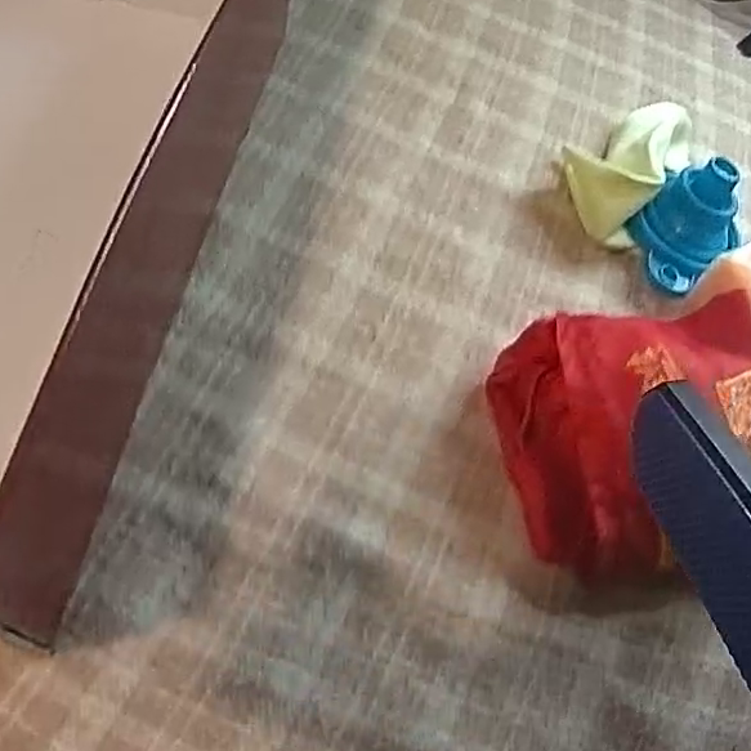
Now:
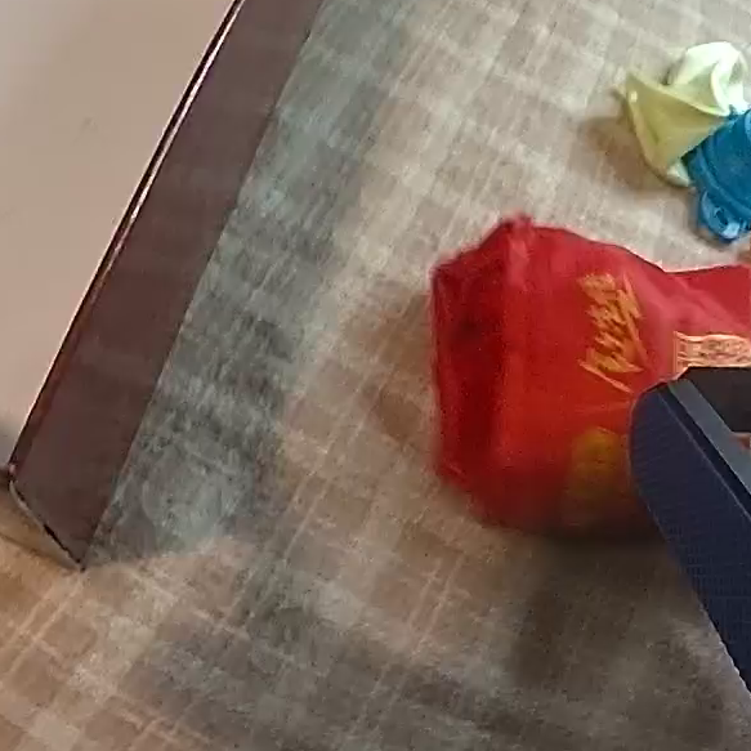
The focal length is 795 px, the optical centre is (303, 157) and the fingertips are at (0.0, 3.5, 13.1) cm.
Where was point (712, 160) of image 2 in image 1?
[656, 220]
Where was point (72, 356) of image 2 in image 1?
[27, 457]
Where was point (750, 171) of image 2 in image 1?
[694, 227]
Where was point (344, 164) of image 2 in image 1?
[284, 259]
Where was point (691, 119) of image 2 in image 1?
[626, 189]
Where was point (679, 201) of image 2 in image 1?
[619, 269]
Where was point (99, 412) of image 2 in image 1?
[58, 509]
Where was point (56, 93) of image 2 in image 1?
[7, 199]
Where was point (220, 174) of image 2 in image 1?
[163, 276]
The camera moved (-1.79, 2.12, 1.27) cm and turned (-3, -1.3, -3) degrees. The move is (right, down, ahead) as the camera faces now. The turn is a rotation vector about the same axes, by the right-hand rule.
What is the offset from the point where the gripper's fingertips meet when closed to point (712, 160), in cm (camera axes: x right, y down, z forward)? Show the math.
Match in image 1: (656, 220)
Lens distortion: too large to triangulate
Depth by eye ≈ 31.1 cm
Right of the camera ≈ 17.7 cm
Down from the camera ≈ 0.1 cm
Offset = (right, down, depth) − fingertips = (17.7, 0.1, 31.1) − (0.0, 3.5, 13.1) = (17.7, -3.4, 18.0) cm
Is that point where the fingertips would close? no
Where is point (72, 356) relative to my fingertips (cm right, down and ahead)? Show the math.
Match in image 1: (27, 457)
Lens distortion: too large to triangulate
Depth by eye ≈ 14.0 cm
Right of the camera ≈ -4.3 cm
Down from the camera ≈ 3.7 cm
Offset = (right, down, depth) − fingertips = (-4.3, 3.7, 14.0) − (0.0, 3.5, 13.1) = (-4.3, 0.2, 0.9) cm
Is that point where the fingertips would close? maybe
